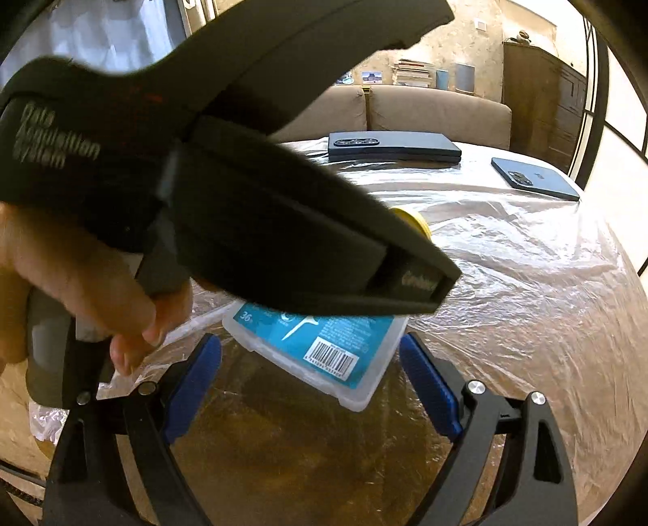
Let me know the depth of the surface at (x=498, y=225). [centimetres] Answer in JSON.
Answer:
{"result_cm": 16.5}
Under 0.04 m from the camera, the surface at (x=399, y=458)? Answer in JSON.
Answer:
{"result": false}
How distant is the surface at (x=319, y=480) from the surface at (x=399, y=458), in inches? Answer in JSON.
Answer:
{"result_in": 1.5}
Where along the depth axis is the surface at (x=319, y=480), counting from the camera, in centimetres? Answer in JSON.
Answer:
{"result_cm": 8.4}
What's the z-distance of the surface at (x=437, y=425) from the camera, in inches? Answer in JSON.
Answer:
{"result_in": 2.7}
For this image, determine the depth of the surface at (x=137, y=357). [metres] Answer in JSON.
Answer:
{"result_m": 0.068}
